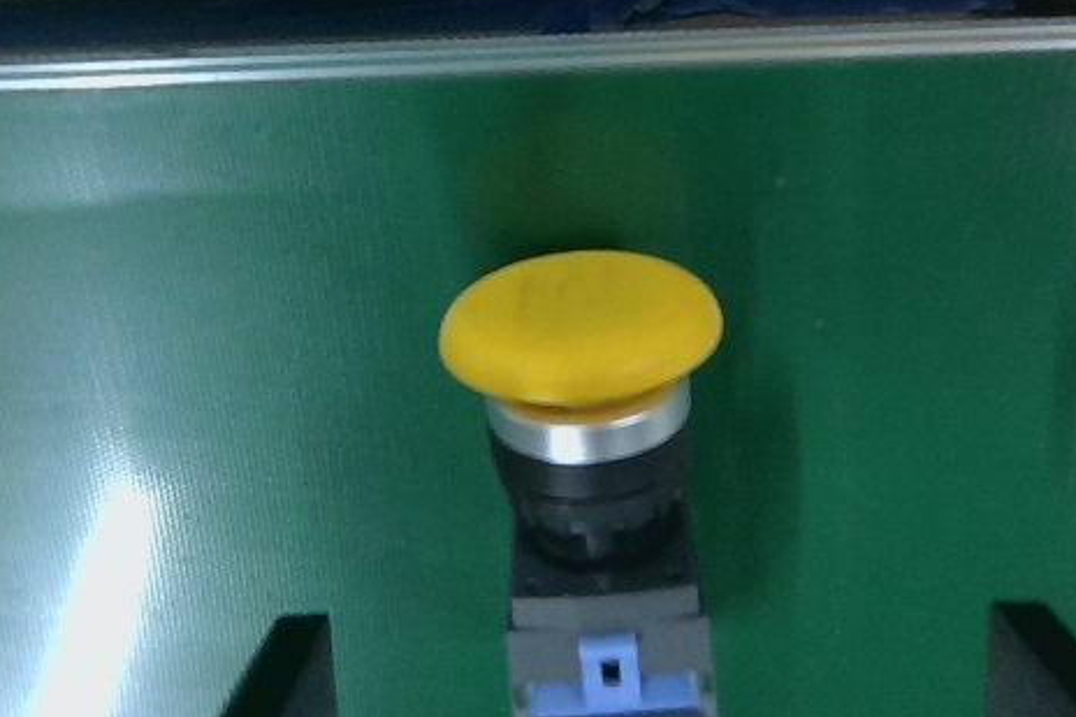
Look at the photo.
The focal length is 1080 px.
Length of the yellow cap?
1.6 inches
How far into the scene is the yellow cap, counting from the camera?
6.0 inches
